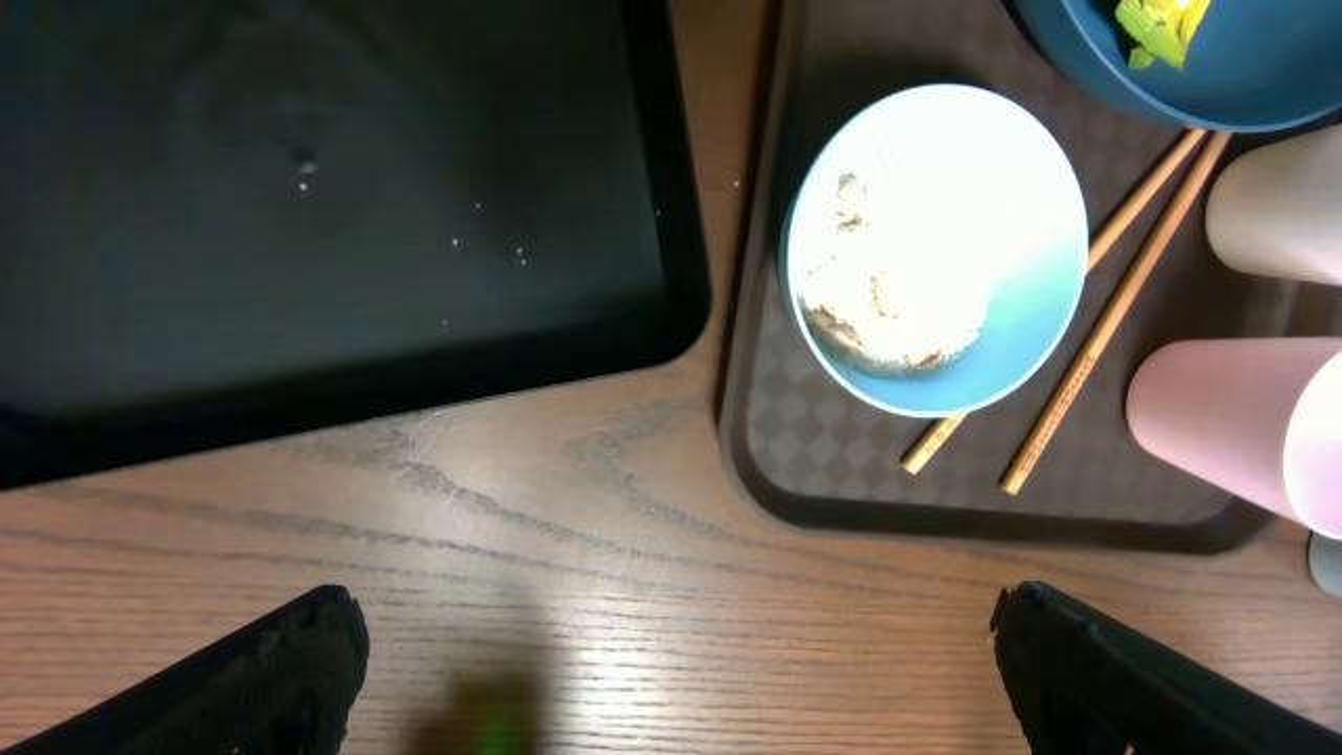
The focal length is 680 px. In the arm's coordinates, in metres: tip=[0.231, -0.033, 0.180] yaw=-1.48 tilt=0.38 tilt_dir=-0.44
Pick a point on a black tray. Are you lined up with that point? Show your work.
Black tray: at (240, 307)
Where the gripper would land: (581, 399)
Gap right in the picture ≈ -0.126 m
Gap up in the picture ≈ 0.037 m
Picture right, in the arm's axes = (cos(yaw), sin(yaw)) = (cos(-1.48), sin(-1.48)) = (0.091, -0.996)
Picture up, in the arm's axes = (-sin(yaw), cos(yaw)) = (0.996, 0.091)
Move = gap right × picture right + gap up × picture up = -0.126 × (0.091, -0.996) + 0.037 × (0.996, 0.091) = (0.025, 0.129) m
Target = tip + move = (0.231, -0.033) + (0.025, 0.129) = (0.256, 0.096) m
Distance to move = √(0.025² + 0.129²) = 0.131 m
Lined up (within 0.02 m)? 0.131 ≥ 0.02, so no
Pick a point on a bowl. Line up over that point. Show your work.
Bowl: at (986, 206)
Where the gripper would land: (581, 399)
Gap right in the picture ≈ 0.161 m
Gap up in the picture ≈ 0.081 m
Picture right, in the arm's axes = (cos(yaw), sin(yaw)) = (cos(-1.48), sin(-1.48)) = (0.091, -0.996)
Picture up, in the arm's axes = (-sin(yaw), cos(yaw)) = (0.996, 0.091)
Move = gap right × picture right + gap up × picture up = 0.161 × (0.091, -0.996) + 0.081 × (0.996, 0.091) = (0.095, -0.153) m
Target = tip + move = (0.231, -0.033) + (0.095, -0.153) = (0.326, -0.186) m
Distance to move = √(0.095² + (-0.153)²) = 0.180 m
Lined up before the move (within 0.02 m)? 0.180 ≥ 0.02, so no
